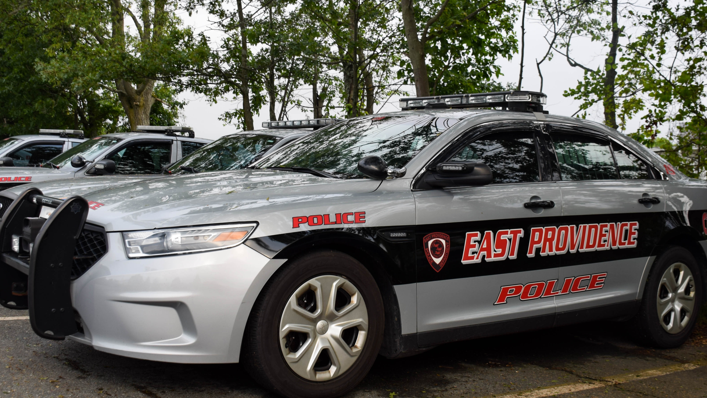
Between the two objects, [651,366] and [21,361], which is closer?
[21,361]

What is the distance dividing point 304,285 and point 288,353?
1.16 ft

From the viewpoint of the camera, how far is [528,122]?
4612 mm

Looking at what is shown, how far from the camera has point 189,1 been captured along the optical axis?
15276 mm

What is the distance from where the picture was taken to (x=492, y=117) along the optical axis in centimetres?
447

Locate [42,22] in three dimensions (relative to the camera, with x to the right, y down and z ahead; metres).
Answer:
(-10.61, -6.03, 23.20)

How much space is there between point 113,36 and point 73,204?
1958 cm

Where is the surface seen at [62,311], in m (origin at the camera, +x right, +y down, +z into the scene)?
(-1.43, 0.55, 3.33)

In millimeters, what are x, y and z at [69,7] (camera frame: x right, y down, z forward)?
(-8937, -6035, 21364)

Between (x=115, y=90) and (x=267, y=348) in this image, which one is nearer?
(x=267, y=348)

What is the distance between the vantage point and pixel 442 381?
4.05 metres

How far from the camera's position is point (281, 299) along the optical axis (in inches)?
131

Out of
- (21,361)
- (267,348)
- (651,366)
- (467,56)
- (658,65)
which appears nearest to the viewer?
(267,348)

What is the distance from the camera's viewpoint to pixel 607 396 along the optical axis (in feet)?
12.7

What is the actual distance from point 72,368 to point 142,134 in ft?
18.7

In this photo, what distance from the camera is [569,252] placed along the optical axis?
442 centimetres

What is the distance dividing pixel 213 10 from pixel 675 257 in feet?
41.7

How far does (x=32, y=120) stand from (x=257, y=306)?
26.5 metres

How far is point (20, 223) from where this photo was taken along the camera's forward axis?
158 inches

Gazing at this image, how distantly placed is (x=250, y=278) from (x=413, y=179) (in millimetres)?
1211

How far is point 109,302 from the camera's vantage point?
323 cm

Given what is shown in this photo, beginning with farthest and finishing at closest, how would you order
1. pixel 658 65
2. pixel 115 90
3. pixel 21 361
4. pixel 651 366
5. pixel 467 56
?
1. pixel 115 90
2. pixel 467 56
3. pixel 658 65
4. pixel 651 366
5. pixel 21 361

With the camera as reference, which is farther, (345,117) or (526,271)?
(345,117)
